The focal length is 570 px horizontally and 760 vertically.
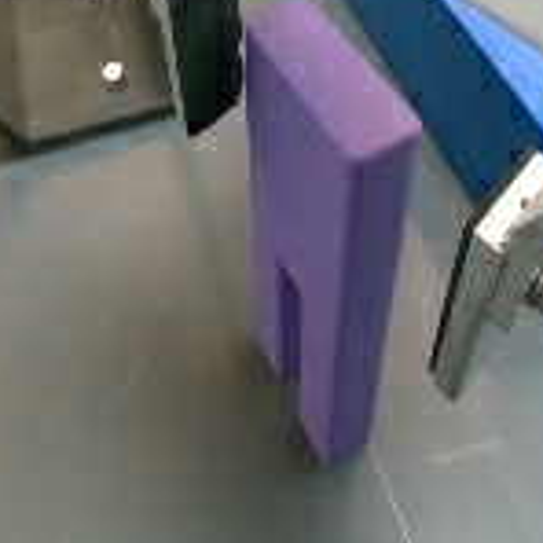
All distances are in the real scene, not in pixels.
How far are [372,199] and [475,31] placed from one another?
0.498 feet

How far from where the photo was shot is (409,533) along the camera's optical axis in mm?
182

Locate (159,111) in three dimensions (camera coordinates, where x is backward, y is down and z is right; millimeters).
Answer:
(-300, -61, -57)

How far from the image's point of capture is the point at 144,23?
0.339 m

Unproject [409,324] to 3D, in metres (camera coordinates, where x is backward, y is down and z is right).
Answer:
(-0.229, 0.016, 0.056)

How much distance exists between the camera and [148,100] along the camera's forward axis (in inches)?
11.83

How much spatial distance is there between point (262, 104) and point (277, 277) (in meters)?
0.043

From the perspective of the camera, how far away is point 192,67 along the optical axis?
15.5 centimetres

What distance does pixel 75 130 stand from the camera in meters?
0.289

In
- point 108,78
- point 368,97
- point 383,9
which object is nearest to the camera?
point 368,97

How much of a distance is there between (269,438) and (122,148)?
0.476ft

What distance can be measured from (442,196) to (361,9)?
0.408ft

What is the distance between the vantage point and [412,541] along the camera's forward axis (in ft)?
0.594

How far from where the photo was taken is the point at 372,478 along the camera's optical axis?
19.3cm

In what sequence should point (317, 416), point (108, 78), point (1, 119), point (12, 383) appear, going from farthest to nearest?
point (108, 78)
point (1, 119)
point (12, 383)
point (317, 416)

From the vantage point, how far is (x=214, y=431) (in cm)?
20.4

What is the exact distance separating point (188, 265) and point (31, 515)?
9.7 centimetres

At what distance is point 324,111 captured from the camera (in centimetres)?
13.2

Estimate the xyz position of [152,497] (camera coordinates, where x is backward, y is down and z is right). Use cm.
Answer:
(-19.1, 5.7, -4.0)

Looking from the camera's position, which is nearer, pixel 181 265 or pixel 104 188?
pixel 181 265

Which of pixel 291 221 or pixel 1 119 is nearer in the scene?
pixel 291 221

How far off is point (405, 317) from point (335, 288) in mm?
93

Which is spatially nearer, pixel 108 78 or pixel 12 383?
pixel 12 383
